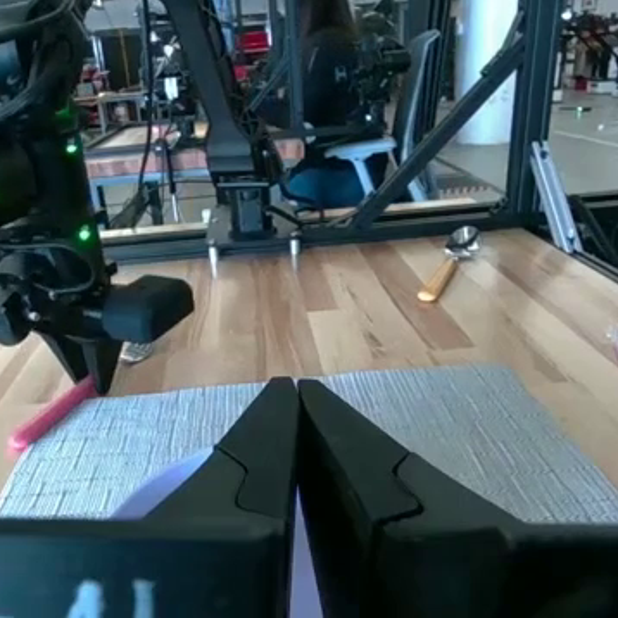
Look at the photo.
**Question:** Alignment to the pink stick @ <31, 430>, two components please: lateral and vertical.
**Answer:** Left 162 millimetres and down 152 millimetres.

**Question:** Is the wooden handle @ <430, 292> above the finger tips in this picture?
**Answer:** Yes.

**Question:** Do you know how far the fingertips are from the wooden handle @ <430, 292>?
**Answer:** 438 millimetres.

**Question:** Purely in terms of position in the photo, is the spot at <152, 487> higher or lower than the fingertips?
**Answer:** Lower.

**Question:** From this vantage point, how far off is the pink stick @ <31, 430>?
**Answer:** 382 millimetres.

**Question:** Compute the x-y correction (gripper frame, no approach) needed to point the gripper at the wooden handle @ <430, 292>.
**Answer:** Right 153 millimetres and down 105 millimetres.

